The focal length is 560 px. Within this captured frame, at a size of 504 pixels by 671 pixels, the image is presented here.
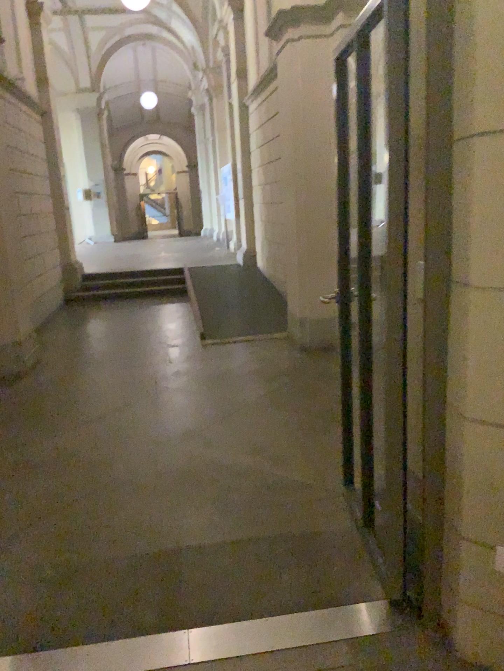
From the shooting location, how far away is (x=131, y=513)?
9.00 ft

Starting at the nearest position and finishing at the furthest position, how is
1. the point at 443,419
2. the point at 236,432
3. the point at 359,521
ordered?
the point at 443,419
the point at 359,521
the point at 236,432

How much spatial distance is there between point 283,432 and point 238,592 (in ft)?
5.06

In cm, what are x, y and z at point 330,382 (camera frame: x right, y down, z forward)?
(65, 44, 455)

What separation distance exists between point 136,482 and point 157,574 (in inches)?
32.4

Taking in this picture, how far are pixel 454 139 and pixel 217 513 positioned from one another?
1.97 metres

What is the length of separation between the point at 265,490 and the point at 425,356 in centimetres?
118

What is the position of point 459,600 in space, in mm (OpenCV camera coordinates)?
(680, 889, 1822)

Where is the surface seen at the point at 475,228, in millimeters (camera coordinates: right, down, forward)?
(622, -278, 1550)

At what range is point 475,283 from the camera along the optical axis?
158 centimetres

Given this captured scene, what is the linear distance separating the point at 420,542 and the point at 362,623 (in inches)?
14.4

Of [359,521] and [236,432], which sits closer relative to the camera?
[359,521]

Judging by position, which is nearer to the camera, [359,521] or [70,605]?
[70,605]

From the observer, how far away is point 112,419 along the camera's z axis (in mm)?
3984

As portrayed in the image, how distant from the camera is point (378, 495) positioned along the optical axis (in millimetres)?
2730

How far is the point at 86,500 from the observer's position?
9.48 feet

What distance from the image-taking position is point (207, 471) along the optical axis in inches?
124

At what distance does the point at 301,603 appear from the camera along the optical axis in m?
2.10

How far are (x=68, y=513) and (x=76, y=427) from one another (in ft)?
3.81

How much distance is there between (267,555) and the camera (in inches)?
93.3

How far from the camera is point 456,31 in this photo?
1.52 m

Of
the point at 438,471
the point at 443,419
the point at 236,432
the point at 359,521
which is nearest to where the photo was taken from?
the point at 443,419
